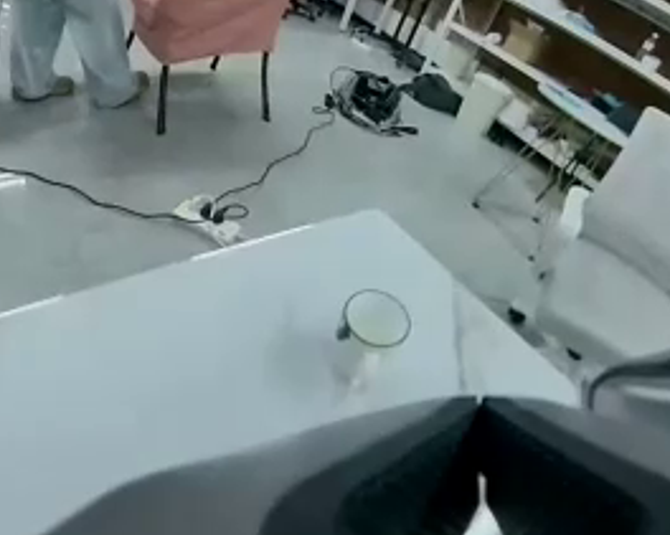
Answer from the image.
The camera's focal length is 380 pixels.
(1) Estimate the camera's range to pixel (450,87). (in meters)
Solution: approx. 2.66 metres
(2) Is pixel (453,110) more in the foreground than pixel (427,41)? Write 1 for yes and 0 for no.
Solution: 1
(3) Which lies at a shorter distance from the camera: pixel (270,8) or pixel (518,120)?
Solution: pixel (270,8)
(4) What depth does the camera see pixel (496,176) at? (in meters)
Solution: approx. 2.05 metres
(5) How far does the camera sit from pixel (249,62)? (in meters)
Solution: approx. 2.16 metres
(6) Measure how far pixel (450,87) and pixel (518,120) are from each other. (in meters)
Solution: approx. 0.64 metres
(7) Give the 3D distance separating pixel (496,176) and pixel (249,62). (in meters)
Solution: approx. 1.62 metres
